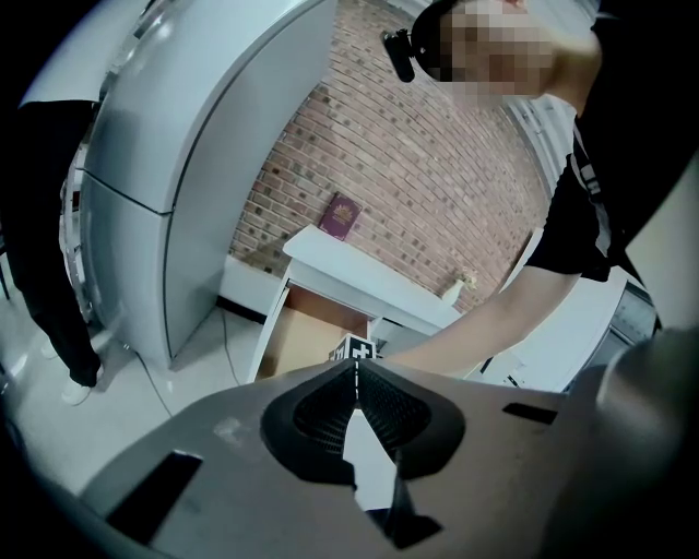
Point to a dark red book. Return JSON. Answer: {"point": [341, 217]}
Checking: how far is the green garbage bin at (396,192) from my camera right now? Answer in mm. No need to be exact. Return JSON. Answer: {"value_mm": null}
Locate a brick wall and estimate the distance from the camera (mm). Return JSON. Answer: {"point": [437, 176], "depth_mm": 839}
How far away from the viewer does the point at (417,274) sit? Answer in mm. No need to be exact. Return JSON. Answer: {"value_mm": 1100}
